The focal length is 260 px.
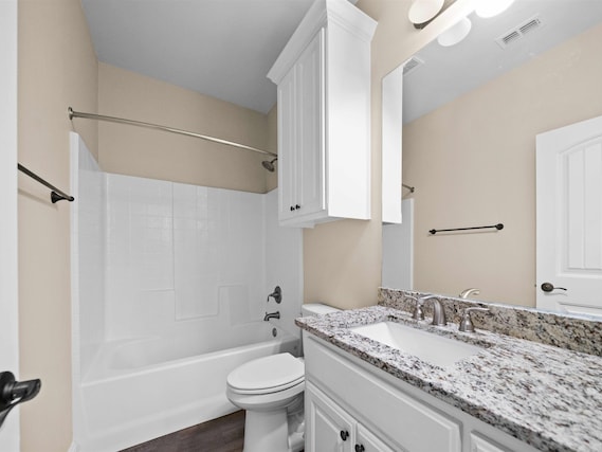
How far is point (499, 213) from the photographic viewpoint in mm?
950

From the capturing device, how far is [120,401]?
1.51m

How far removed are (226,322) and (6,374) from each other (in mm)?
2191

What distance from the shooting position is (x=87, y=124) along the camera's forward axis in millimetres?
1766

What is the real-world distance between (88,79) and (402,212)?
2.31 meters

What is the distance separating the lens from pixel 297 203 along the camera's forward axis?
159 centimetres

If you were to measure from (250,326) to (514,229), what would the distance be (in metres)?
2.43

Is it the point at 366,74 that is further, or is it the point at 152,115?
the point at 152,115

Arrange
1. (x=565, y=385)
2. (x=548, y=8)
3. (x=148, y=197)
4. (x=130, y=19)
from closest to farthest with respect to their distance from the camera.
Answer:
(x=565, y=385) → (x=548, y=8) → (x=130, y=19) → (x=148, y=197)

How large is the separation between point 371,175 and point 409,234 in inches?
16.6

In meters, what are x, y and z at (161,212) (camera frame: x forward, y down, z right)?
(2.36, -0.12, -1.27)

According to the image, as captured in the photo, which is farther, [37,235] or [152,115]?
[152,115]

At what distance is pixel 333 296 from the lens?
1.79 m

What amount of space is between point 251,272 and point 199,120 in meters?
1.65

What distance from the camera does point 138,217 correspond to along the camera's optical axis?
2.27 metres

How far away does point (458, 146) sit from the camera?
3.58 ft

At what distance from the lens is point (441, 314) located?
3.47ft

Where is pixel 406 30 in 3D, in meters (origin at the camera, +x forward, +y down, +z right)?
(1.33, -1.01, 0.54)

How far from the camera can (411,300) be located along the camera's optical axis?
1267 mm

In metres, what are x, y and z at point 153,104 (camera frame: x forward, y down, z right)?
(2.41, -1.13, -1.36)

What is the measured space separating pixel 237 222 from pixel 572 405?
8.46ft

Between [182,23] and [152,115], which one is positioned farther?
[152,115]

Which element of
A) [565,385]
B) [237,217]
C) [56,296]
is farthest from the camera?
[237,217]
